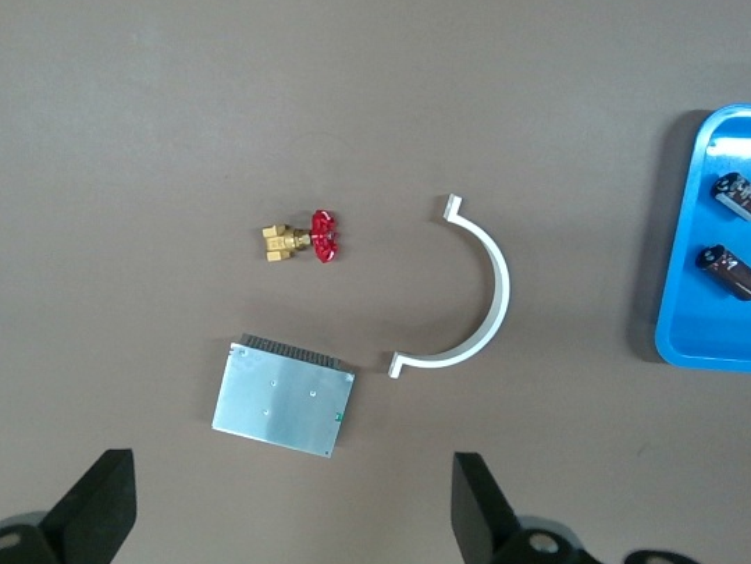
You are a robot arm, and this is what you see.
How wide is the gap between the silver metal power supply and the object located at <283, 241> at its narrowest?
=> 8 cm
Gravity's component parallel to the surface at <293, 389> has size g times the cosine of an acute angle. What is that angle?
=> 90 degrees
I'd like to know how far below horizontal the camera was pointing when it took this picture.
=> 78 degrees
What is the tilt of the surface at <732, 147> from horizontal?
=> 1 degree
